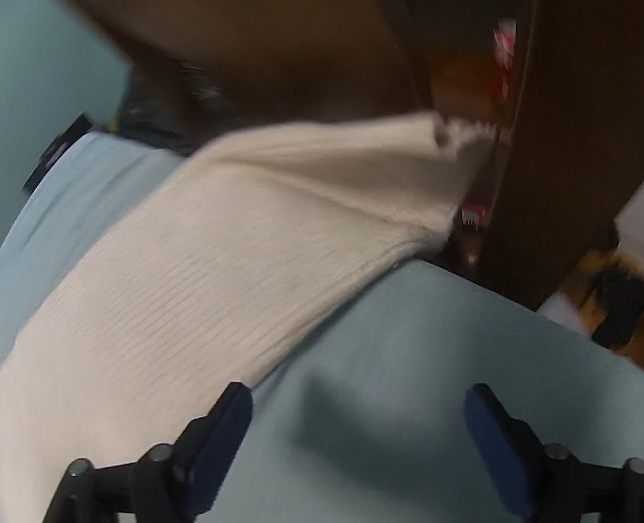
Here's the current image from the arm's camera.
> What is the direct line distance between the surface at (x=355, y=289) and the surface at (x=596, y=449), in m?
About 0.113 m
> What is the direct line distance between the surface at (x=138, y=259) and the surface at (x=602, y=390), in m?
About 0.238 m
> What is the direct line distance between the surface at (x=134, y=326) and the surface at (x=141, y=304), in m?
About 0.012 m
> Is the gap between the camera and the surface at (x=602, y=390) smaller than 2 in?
No
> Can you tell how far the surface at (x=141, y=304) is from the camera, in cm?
About 15.3 cm
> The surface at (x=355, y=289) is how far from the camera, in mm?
About 126 mm
